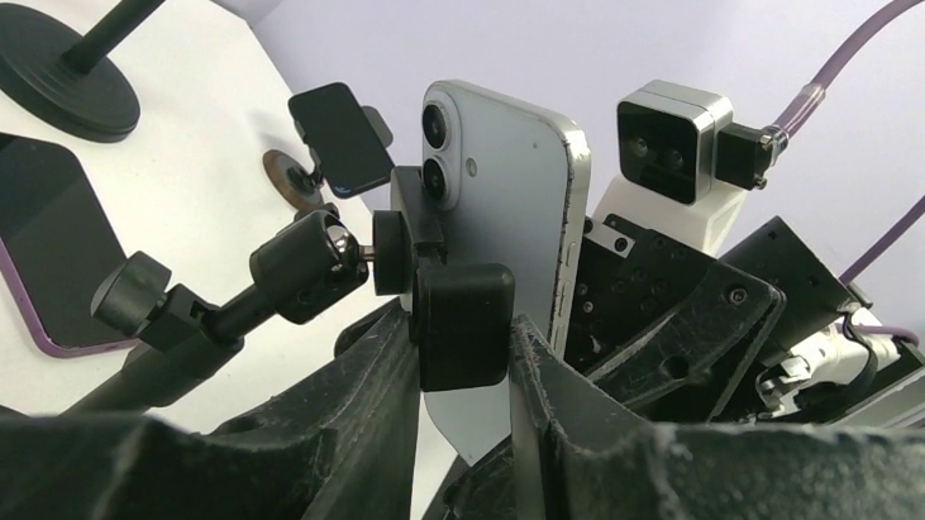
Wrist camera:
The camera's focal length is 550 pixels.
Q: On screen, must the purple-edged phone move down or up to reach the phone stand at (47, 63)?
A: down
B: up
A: B: up
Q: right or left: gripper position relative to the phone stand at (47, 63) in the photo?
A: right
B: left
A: A: right
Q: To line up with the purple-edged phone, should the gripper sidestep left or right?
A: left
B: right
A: A: left
